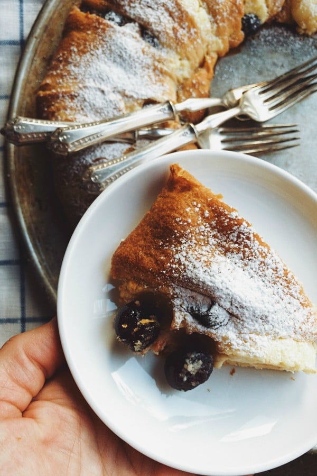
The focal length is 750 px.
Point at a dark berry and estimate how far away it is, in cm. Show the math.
Location: (137, 325)
Edges: (136, 300), (138, 351)
Apparent span = sqrt((138 - 136)^2 + (351 - 300)^2) = 51 px
Real span: about 2.5 cm
Depth = focal length * real span / apparent span = 750 * 2.5 / 51 = 36.8 cm
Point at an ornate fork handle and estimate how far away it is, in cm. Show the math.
Location: (122, 124)
Edges: (47, 145), (218, 99)
Apparent span = sqrt((218 - 47)^2 + (145 - 99)^2) = 177 px
Real span: about 9.3 cm
Depth = focal length * real span / apparent span = 750 * 9.3 / 177 = 39.4 cm
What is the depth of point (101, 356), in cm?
38.2
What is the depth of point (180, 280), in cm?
36.2
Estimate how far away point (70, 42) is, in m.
0.408
